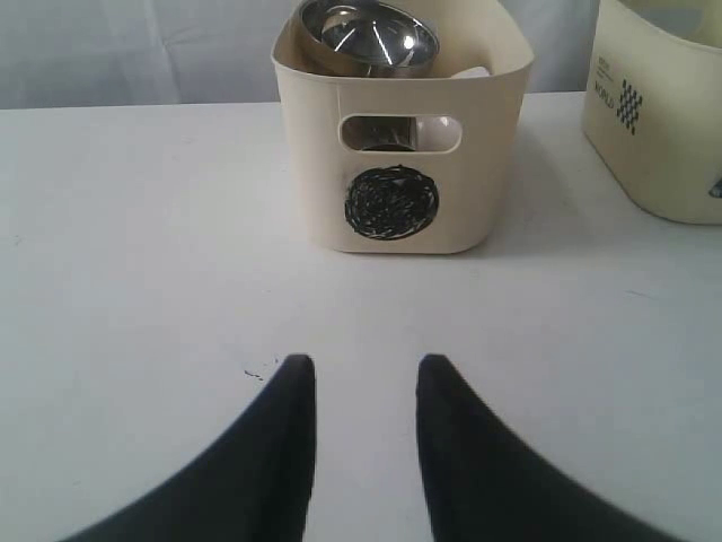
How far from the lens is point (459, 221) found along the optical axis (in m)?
0.395

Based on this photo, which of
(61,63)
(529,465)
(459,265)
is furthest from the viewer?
(61,63)

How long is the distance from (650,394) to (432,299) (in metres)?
0.140

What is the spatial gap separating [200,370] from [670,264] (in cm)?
34.2

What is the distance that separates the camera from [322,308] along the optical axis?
37.7 centimetres

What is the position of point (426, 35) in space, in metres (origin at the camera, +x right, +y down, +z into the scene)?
(0.058, -0.180, 0.479)

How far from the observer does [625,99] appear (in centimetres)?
46.1

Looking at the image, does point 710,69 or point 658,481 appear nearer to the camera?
point 658,481

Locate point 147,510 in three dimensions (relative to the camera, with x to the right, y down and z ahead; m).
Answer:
(-0.024, 0.031, 0.065)

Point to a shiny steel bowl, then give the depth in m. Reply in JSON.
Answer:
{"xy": [367, 34], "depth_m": 0.484}

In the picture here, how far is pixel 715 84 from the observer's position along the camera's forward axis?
0.379 meters

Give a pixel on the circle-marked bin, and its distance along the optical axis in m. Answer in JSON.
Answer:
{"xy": [395, 215], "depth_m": 0.384}

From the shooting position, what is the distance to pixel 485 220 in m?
0.410

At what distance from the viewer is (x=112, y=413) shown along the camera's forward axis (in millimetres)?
308

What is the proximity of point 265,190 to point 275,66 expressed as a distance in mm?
186

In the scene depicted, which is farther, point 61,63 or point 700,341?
point 61,63

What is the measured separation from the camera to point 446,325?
0.363 metres

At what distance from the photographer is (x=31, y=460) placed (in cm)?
28.5

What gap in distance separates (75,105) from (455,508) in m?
0.788
